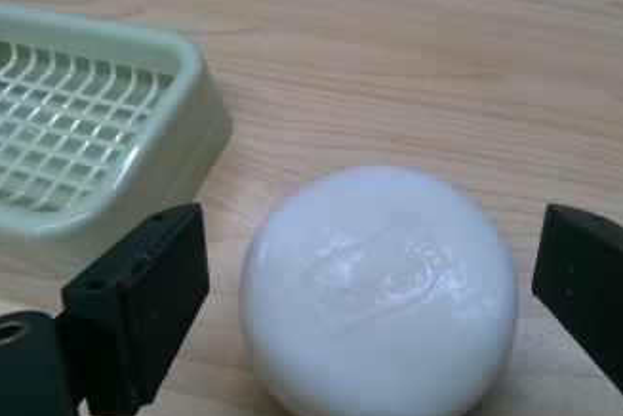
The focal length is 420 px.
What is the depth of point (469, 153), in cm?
15.3
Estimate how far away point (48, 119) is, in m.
0.154
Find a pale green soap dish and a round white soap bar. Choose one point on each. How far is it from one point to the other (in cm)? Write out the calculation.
Pale green soap dish: at (56, 126), depth ≈ 15.1 cm
Round white soap bar: at (378, 298), depth ≈ 8.9 cm
Difference in the image plane ≈ 12.3 cm
Depth difference = 15.1 - 8.9 = 6.2 cm
Distance = √(difference in the image plane² + depth difference²) = √(12.3² + 6.2²) = 13.8 cm
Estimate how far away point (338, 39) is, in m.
0.190
